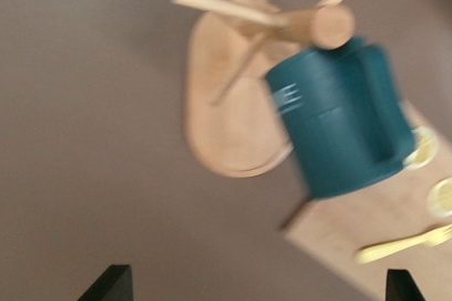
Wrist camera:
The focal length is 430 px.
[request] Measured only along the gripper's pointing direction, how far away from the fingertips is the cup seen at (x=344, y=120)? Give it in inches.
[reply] I'd say 4.4 in.
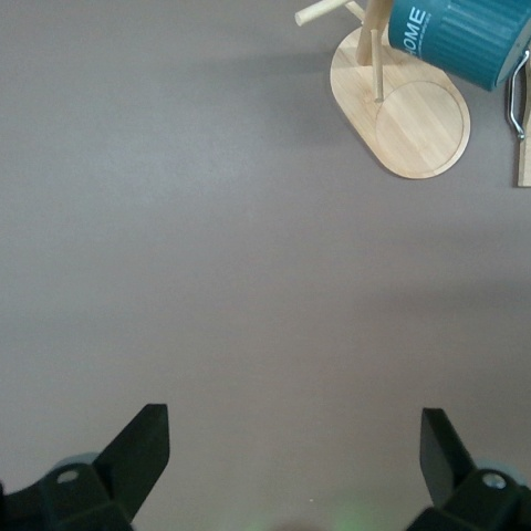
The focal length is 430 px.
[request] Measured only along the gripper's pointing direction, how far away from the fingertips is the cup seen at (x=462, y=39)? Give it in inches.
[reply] I'd say 6.9 in.
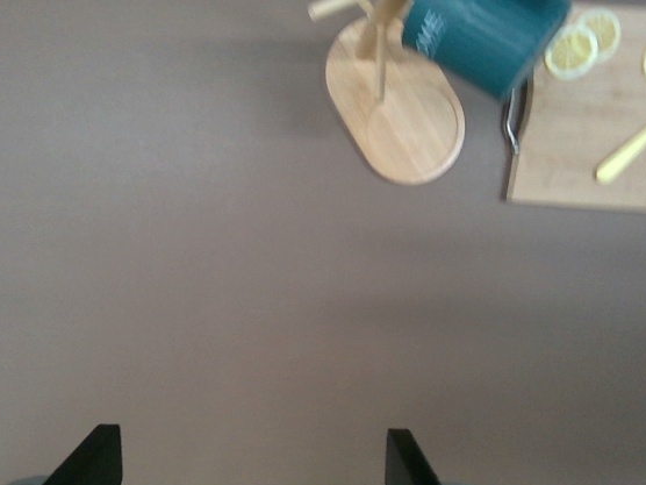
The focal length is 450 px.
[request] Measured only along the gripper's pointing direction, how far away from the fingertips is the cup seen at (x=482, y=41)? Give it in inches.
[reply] I'd say 7.2 in.
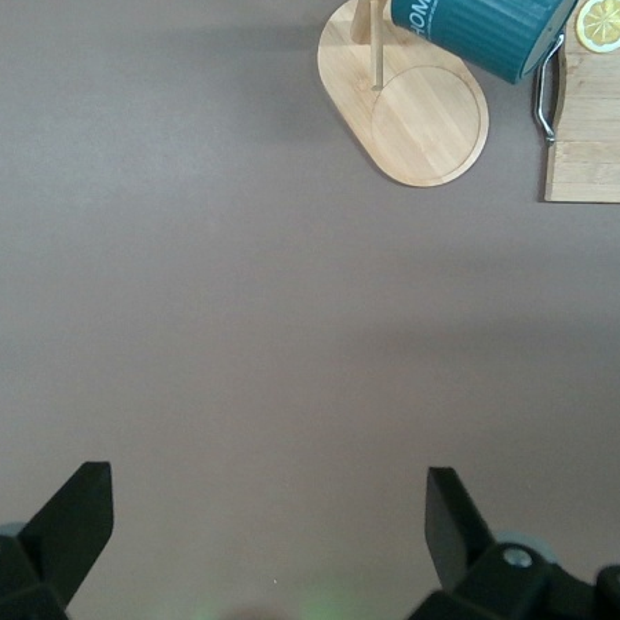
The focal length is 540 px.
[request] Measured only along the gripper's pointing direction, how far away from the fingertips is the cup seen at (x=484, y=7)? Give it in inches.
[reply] I'd say 6.9 in.
